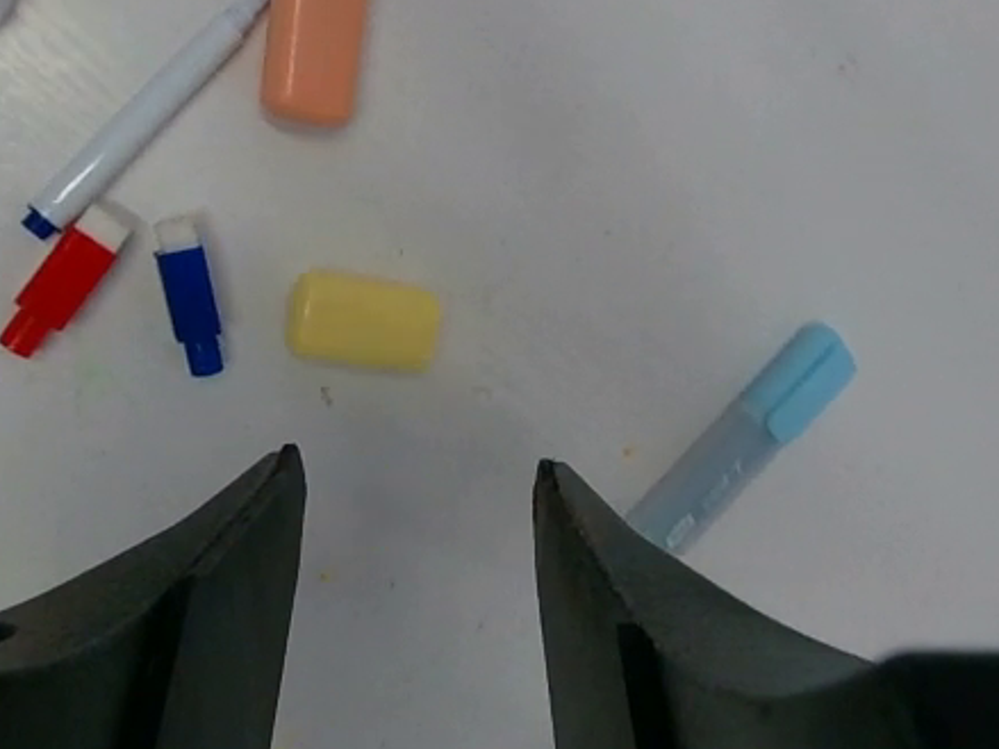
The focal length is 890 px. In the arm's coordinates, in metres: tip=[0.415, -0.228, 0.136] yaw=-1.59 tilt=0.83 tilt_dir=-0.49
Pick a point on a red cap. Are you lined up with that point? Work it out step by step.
Red cap: pixel (67, 278)
Where the gripper would land if lowered straight down: (261, 373)
Error right in the image ≈ -0.049 m
Error up in the image ≈ 0.027 m
Image right, in the arm's axes = (cos(yaw), sin(yaw)) = (cos(-1.59), sin(-1.59)) = (-0.019, -1.000)
Image up, in the arm's axes = (-sin(yaw), cos(yaw)) = (1.000, -0.019)
Move = error right × image right + error up × image up = -0.049 × (-0.019, -1.000) + 0.027 × (1.000, -0.019) = (0.028, 0.048) m
New position = tip + move = (0.415, -0.228) + (0.028, 0.048) = (0.443, -0.180) m
Length of the move = √(0.028² + 0.048²) = 0.056 m
Lined up (within 0.02 m)? 0.056 ≥ 0.02, so no
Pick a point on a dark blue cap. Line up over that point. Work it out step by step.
Dark blue cap: pixel (187, 294)
Where the gripper would land if lowered straight down: (261, 373)
Error right in the image ≈ -0.020 m
Error up in the image ≈ 0.023 m
Image right, in the arm's axes = (cos(yaw), sin(yaw)) = (cos(-1.59), sin(-1.59)) = (-0.019, -1.000)
Image up, in the arm's axes = (-sin(yaw), cos(yaw)) = (1.000, -0.019)
Move = error right × image right + error up × image up = -0.020 × (-0.019, -1.000) + 0.023 × (1.000, -0.019) = (0.023, 0.020) m
New position = tip + move = (0.415, -0.228) + (0.023, 0.020) = (0.438, -0.208) m
Length of the move = √(0.023² + 0.020²) = 0.030 m
Lined up already (within 0.02 m)? 0.030 ≥ 0.02, so no
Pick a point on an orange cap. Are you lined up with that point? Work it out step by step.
Orange cap: pixel (315, 35)
Where the gripper would land if lowered straight down: (261, 373)
Error right in the image ≈ 0.011 m
Error up in the image ≈ 0.087 m
Image right, in the arm's axes = (cos(yaw), sin(yaw)) = (cos(-1.59), sin(-1.59)) = (-0.019, -1.000)
Image up, in the arm's axes = (-sin(yaw), cos(yaw)) = (1.000, -0.019)
Move = error right × image right + error up × image up = 0.011 × (-0.019, -1.000) + 0.087 × (1.000, -0.019) = (0.087, -0.013) m
New position = tip + move = (0.415, -0.228) + (0.087, -0.013) = (0.502, -0.241) m
Length of the move = √(0.087² + (-0.013)²) = 0.088 m
Lined up (within 0.02 m)? 0.088 ≥ 0.02, so no
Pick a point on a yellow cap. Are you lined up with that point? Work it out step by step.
Yellow cap: pixel (362, 324)
Where the gripper would land if lowered straight down: (261, 373)
Error right in the image ≈ 0.024 m
Error up in the image ≈ 0.014 m
Image right, in the arm's axes = (cos(yaw), sin(yaw)) = (cos(-1.59), sin(-1.59)) = (-0.019, -1.000)
Image up, in the arm's axes = (-sin(yaw), cos(yaw)) = (1.000, -0.019)
Move = error right × image right + error up × image up = 0.024 × (-0.019, -1.000) + 0.014 × (1.000, -0.019) = (0.014, -0.024) m
New position = tip + move = (0.415, -0.228) + (0.014, -0.024) = (0.429, -0.252) m
Length of the move = √(0.014² + (-0.024)²) = 0.028 m
Lined up (within 0.02 m)? 0.028 ≥ 0.02, so no
